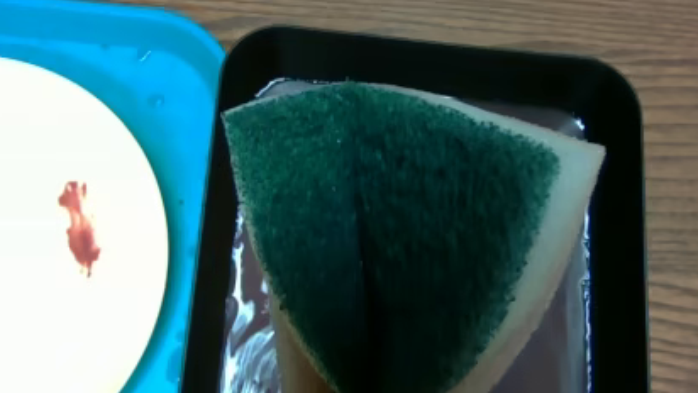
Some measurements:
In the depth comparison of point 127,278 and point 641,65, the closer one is point 127,278.
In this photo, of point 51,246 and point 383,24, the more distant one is point 383,24.
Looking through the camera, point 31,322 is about 9.7 inches away.
